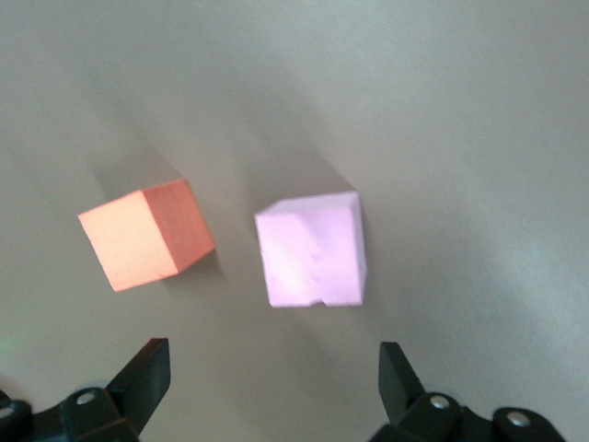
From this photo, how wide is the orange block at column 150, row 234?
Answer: ~8.0 cm.
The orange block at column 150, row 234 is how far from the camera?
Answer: ~24.1 cm.
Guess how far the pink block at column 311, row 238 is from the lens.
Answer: ~21.7 cm.
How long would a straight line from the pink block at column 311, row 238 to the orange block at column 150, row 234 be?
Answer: ~11.1 cm.
